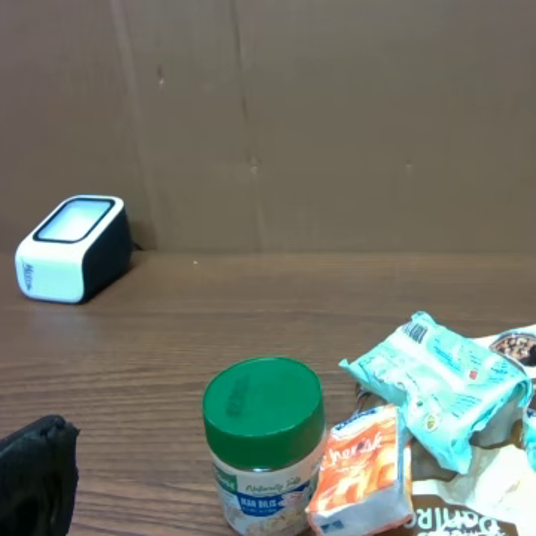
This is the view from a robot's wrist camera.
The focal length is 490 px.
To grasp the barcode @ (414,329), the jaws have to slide right.
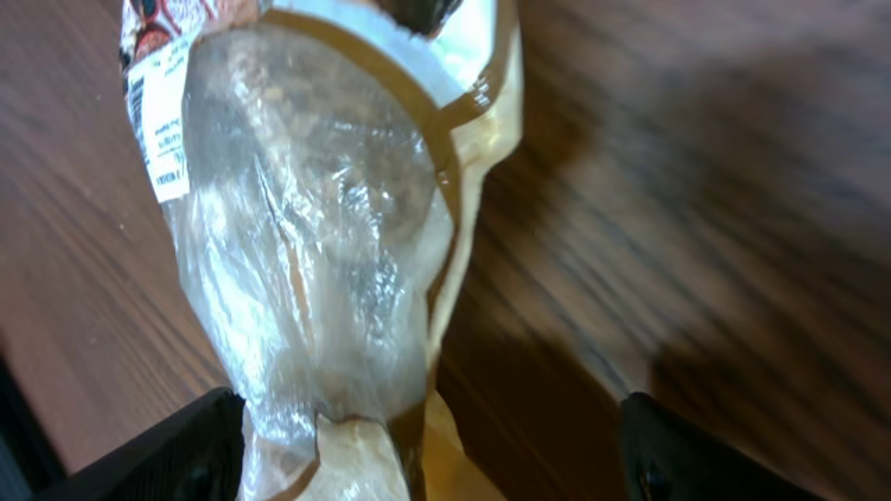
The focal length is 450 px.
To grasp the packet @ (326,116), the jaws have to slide left.
